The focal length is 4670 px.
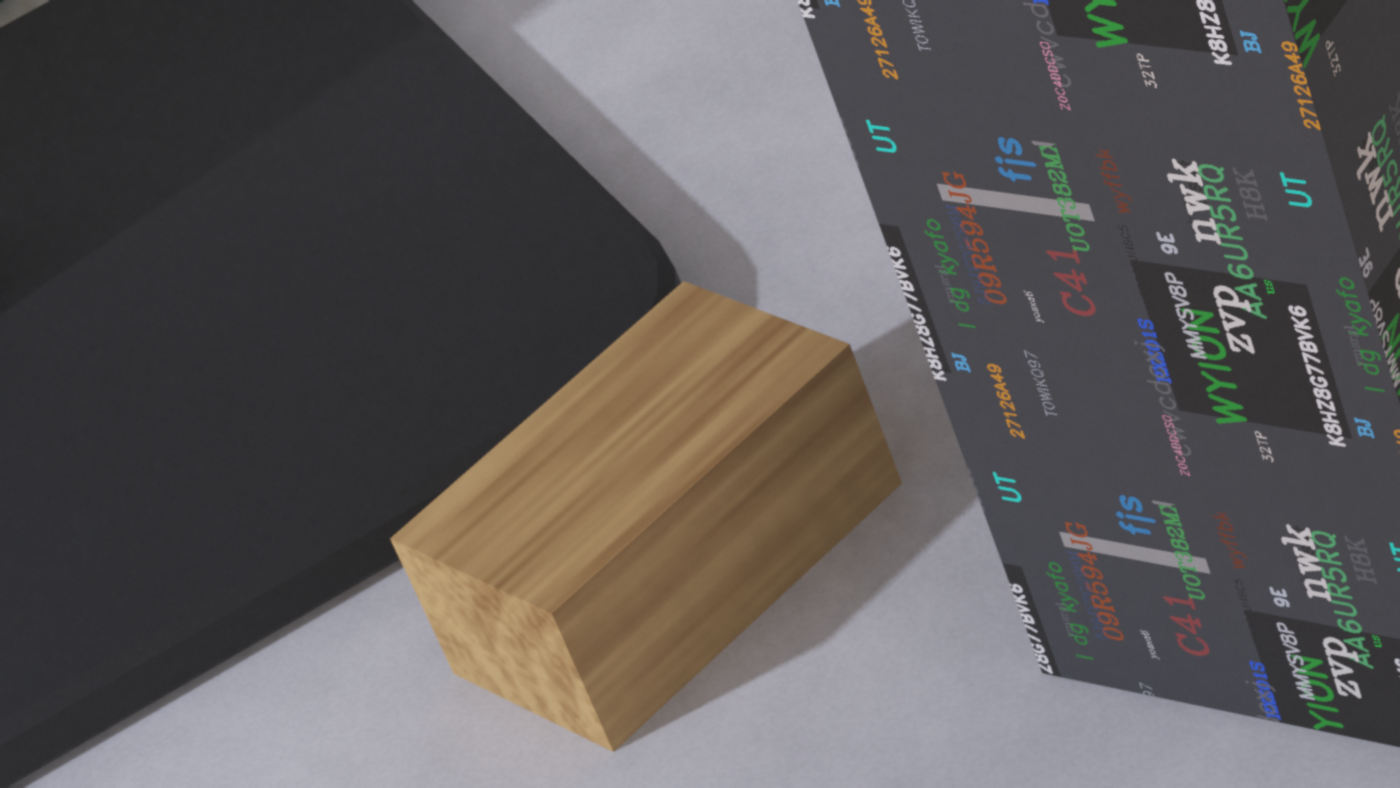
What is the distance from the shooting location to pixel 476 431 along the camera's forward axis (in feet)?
2.07

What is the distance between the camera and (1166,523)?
539 mm

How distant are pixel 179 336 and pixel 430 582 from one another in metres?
0.09

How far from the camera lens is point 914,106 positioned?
0.51m

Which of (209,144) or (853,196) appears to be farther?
(209,144)

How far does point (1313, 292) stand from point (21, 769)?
0.20 metres

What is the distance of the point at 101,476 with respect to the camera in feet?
2.14

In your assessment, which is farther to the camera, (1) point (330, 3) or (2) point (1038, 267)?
(1) point (330, 3)

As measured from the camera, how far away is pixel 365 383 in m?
0.65

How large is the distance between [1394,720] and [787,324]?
0.10 metres

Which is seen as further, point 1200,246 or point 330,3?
point 330,3

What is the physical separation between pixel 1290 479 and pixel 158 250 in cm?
22.6

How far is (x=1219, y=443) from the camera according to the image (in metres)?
0.52

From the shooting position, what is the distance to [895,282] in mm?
645

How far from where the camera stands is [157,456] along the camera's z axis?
0.65 metres

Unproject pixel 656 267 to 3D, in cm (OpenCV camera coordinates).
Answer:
(-0.6, -1.8, 64.8)

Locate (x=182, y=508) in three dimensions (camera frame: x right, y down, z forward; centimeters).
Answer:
(-7.1, 1.6, 63.9)

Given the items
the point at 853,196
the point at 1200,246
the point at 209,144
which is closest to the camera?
the point at 1200,246

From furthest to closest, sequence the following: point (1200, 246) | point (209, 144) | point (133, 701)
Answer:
1. point (209, 144)
2. point (133, 701)
3. point (1200, 246)

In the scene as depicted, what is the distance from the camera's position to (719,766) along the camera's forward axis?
1.901 ft

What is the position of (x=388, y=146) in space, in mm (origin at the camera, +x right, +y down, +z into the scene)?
(-46, -37, 693)

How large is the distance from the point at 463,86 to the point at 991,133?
203mm
